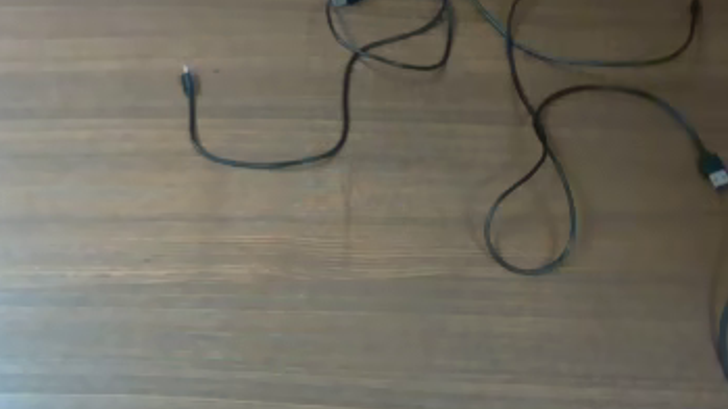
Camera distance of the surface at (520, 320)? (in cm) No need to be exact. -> 51 cm
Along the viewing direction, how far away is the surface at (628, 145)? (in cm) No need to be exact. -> 60 cm
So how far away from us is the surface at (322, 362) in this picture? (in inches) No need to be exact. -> 19 in
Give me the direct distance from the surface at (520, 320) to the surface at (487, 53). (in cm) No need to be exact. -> 26 cm
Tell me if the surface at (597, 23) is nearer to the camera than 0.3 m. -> no
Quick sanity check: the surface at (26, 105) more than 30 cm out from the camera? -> yes
